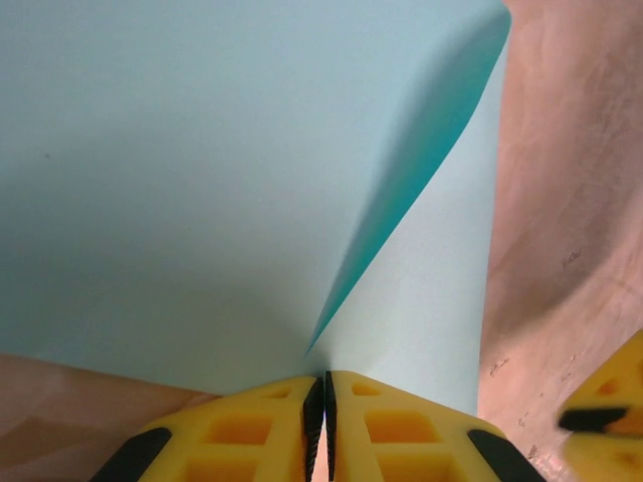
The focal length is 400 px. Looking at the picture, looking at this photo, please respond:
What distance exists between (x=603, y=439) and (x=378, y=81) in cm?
11.3

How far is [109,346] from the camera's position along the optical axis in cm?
6.2

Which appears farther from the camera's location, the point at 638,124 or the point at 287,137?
the point at 638,124

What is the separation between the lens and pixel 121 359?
0.064 metres

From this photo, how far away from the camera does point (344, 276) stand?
8.8 cm

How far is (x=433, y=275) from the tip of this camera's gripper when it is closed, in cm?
4.3

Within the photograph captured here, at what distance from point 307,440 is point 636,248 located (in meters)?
0.212

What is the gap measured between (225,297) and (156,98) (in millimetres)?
35

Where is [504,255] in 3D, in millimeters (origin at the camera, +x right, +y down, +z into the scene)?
(61, 4, 126)

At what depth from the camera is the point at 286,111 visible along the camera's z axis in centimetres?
6.8

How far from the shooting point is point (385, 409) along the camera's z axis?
0.071m

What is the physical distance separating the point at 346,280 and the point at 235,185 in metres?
0.035

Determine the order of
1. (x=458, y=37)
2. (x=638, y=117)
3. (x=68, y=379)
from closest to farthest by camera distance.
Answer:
(x=68, y=379), (x=458, y=37), (x=638, y=117)

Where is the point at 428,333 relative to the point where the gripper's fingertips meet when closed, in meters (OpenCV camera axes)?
(0.032, -0.008, 0.020)

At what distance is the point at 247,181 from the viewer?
0.068 meters

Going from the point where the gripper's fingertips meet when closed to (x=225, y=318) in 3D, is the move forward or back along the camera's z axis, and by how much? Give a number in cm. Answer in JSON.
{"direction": "back", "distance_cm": 2.1}

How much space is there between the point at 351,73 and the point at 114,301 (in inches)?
2.24

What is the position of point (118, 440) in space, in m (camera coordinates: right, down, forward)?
(-0.034, 0.034, 0.068)

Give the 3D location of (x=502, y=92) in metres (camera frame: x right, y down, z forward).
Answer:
(0.049, -0.039, 0.101)

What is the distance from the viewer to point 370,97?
0.077 m

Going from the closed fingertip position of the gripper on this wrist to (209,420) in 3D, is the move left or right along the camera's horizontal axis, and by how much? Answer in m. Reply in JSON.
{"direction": "left", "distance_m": 0.019}

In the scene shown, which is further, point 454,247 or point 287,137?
point 454,247

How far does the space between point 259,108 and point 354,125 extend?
0.068ft

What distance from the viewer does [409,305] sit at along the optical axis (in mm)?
104

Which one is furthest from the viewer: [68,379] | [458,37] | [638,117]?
[638,117]

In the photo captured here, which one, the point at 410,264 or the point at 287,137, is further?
the point at 410,264

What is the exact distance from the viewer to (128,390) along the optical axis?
0.066m
